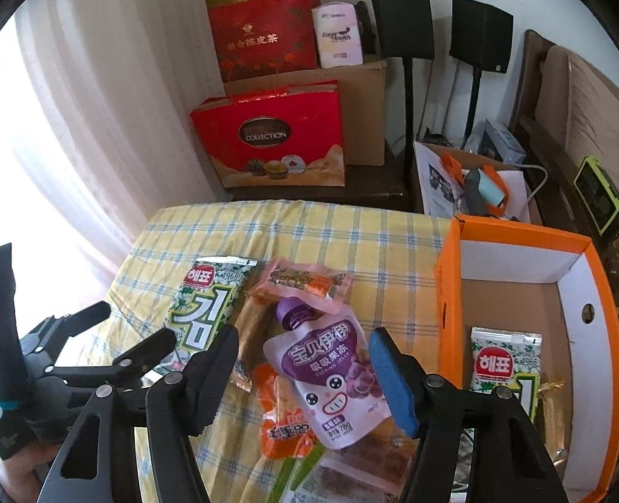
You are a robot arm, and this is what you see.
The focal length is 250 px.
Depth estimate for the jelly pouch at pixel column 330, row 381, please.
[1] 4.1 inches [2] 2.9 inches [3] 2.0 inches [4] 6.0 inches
4
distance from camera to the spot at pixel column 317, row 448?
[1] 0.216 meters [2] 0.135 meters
2
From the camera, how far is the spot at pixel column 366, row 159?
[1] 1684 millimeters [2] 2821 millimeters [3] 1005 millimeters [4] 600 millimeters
4
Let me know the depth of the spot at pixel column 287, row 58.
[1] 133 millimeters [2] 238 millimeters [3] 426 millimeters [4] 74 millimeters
3
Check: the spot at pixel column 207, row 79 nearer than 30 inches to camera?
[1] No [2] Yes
2
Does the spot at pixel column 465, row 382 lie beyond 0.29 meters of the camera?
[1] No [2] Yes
1
